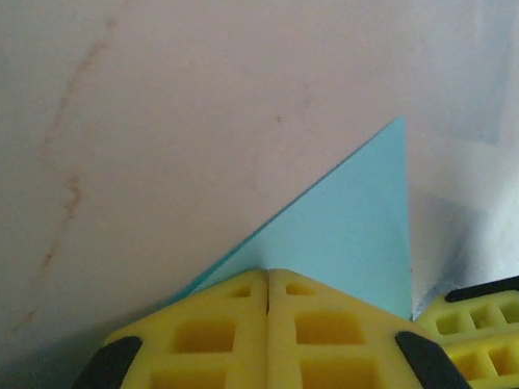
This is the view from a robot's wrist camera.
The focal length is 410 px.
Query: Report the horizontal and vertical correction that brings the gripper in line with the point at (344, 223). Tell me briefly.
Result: Shift 2.2 centimeters right and 0.0 centimeters up.
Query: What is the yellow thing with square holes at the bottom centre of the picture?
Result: A gripper finger
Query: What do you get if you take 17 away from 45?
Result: It's 28
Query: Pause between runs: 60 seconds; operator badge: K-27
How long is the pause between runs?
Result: The pause between runs is 60 seconds.
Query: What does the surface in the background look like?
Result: It is a pale, whitish surface with some faint brownish marks.
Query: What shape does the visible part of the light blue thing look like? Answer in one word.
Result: Triangle
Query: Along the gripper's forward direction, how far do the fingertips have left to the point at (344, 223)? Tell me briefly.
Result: Estimated 2.5 centimeters.
